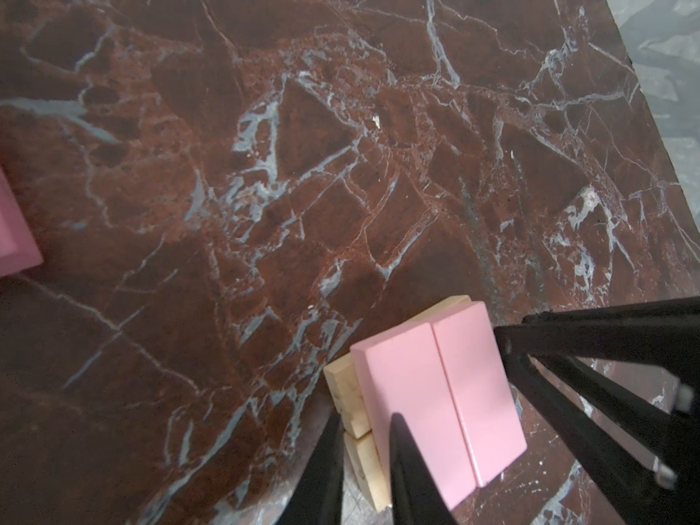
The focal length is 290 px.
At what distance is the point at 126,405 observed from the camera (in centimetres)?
9.9

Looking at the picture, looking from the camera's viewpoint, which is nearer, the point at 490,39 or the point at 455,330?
the point at 455,330

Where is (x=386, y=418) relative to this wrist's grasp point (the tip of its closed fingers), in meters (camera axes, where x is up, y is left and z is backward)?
(0.001, -0.008, -0.006)

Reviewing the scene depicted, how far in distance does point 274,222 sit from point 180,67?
0.225 ft

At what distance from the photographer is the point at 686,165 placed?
12.81 inches

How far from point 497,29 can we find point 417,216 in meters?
0.167

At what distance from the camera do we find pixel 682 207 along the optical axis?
0.283 metres

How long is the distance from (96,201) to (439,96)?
17.4 centimetres

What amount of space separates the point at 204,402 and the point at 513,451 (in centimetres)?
12.0

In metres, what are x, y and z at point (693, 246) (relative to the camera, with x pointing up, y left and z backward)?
(0.015, -0.352, -0.278)

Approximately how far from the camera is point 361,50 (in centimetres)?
15.8

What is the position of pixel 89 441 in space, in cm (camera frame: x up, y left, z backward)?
(-5.1, 7.8, -9.4)

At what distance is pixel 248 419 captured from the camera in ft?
0.362

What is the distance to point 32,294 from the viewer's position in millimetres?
95

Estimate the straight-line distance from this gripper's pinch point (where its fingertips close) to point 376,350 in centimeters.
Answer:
2.4

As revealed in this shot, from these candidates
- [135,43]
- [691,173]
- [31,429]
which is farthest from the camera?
[691,173]

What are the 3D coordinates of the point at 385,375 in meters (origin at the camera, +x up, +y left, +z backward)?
(-0.036, -0.013, -0.101)

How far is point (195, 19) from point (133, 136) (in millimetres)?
57

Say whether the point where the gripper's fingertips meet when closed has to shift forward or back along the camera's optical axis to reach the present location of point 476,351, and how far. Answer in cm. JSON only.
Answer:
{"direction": "forward", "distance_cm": 2.1}

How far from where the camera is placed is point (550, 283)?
0.186 m

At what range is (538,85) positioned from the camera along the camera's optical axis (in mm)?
218

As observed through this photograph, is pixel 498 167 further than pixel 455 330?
Yes

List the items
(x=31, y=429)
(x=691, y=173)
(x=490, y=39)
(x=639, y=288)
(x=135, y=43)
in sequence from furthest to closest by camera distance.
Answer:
(x=691, y=173) > (x=639, y=288) > (x=490, y=39) > (x=135, y=43) > (x=31, y=429)

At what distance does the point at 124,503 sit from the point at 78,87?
130 millimetres

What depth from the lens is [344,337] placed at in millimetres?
129

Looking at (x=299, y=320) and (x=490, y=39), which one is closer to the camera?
(x=299, y=320)

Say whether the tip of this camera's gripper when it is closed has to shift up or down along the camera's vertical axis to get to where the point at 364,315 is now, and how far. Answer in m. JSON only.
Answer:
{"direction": "up", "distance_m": 0.028}
